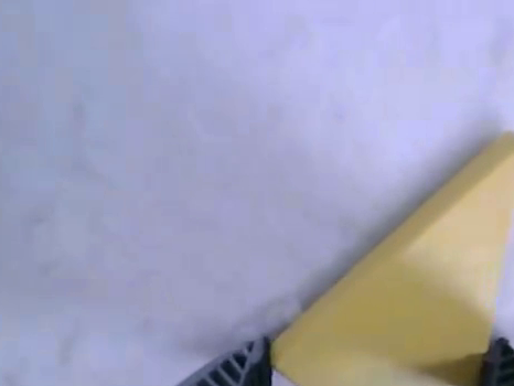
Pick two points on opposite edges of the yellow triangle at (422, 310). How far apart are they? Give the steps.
True size: about 3.8 cm
Edges: (325, 293), (491, 323)
Size in the image = sqrt((491 - 325)^2 + (323 - 293)^2) = 169 px
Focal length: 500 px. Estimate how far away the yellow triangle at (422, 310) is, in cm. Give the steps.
Depth = focal length * true size / size in the image = 500 * 3.8 / 169 = 11.2 cm
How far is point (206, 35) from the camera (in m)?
0.096
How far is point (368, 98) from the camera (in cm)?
9.9
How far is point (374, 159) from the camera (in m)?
0.104
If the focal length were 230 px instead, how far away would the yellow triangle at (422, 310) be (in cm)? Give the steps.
Depth = focal length * true size / size in the image = 230 * 3.8 / 169 = 5.2 cm
